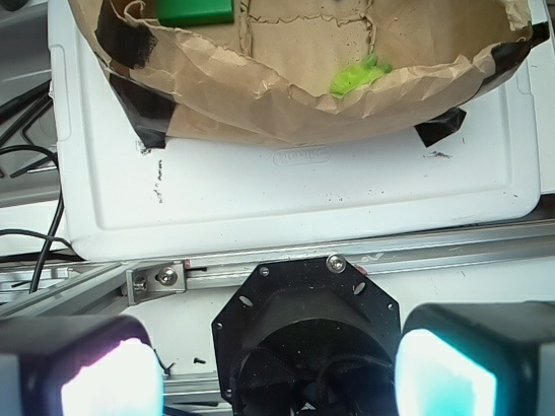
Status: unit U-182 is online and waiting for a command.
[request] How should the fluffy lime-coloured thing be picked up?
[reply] Pinch it gently from above, as it looks soft and could be squashed easily.
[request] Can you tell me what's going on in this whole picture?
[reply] A gripper with two glowing fingertips and a black mount reaches in from the bottom of the view. Above it, a crumpled brown container patched with black tape sits on a white plastic lid, holding a green block and a fuzzy bright green item. Metal rails and black cables run around the lid.
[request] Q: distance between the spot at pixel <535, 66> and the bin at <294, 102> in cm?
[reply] about 26.5 cm
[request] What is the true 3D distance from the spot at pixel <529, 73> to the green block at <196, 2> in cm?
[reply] about 28.3 cm
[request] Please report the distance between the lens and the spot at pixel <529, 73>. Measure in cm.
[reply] about 27.7 cm
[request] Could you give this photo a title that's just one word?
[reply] Workbench
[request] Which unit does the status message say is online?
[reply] The status message says unit U-182 is online.
